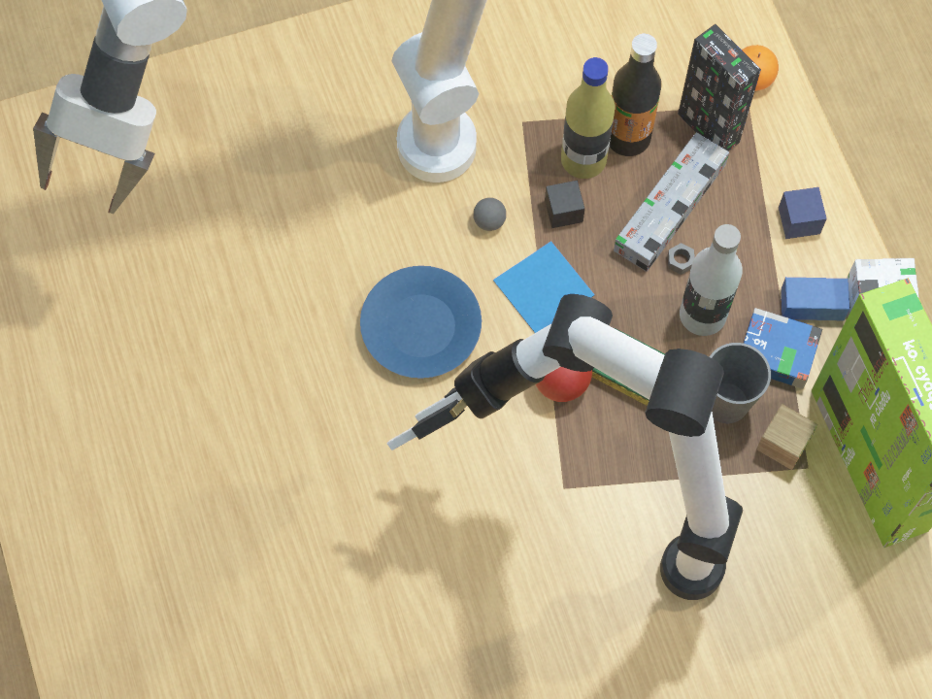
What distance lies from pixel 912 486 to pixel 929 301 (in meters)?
1.156

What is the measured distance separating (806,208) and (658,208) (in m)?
0.186

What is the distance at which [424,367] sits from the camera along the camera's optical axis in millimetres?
2317

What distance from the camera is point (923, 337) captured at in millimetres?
2019

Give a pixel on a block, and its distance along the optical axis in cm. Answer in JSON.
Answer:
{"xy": [802, 213], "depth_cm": 236.0}

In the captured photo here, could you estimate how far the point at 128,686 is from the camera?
218.2 cm

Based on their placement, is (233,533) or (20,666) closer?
(233,533)

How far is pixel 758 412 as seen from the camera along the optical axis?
2309 millimetres

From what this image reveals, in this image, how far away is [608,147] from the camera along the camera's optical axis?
7.819 ft

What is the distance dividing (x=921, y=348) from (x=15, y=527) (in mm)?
1084

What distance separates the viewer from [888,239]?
10.547 ft

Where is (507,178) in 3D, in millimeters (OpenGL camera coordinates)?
(54, 223, -2428)

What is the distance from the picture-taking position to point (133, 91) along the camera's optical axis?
204.8 centimetres

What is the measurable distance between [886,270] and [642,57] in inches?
15.78

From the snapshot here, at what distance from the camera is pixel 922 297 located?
3175 mm

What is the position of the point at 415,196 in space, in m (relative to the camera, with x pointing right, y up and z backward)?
(-0.066, 0.198, -2.418)

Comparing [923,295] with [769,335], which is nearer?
[769,335]

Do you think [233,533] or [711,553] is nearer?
[711,553]
